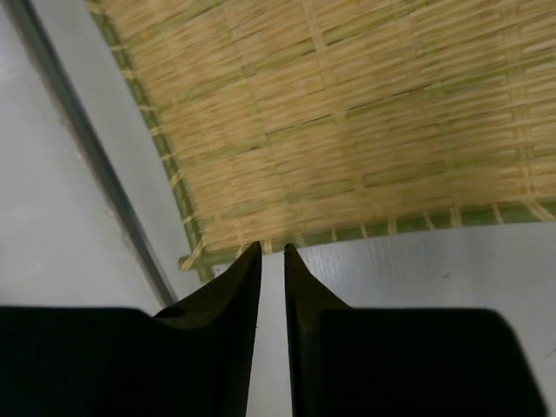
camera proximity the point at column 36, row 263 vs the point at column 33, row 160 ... point at column 33, row 160
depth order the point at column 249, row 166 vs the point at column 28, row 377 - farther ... point at column 249, row 166
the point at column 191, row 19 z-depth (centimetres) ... 17
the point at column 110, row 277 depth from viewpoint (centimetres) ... 27
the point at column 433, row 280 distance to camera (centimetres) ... 19
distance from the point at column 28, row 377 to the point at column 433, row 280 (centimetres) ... 19
